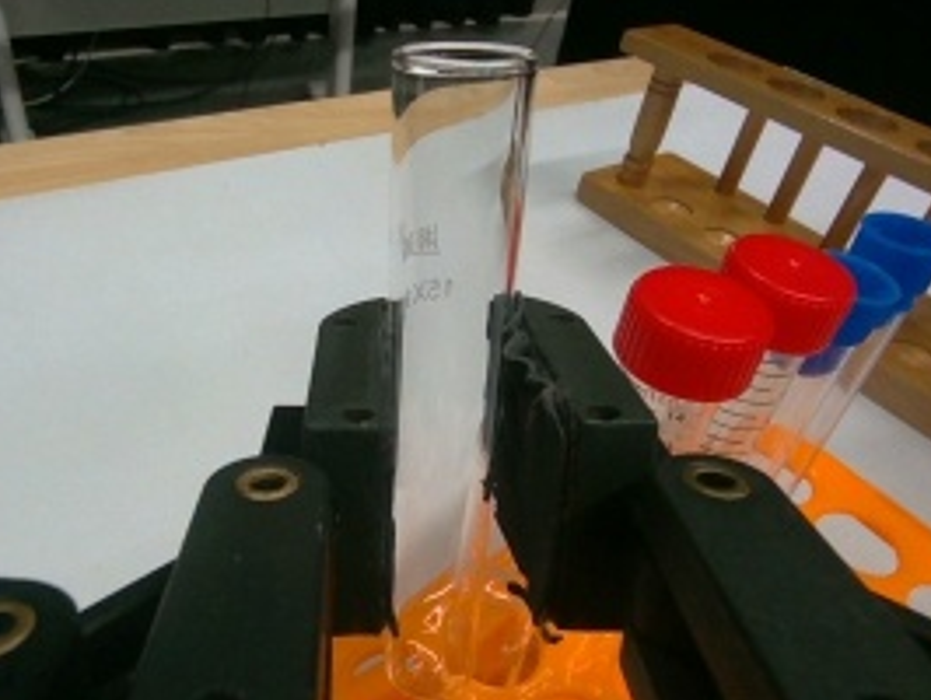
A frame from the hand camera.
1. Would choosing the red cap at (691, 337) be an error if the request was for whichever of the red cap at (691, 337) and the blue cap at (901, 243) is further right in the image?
yes
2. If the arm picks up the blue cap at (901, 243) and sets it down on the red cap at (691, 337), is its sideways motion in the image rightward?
no
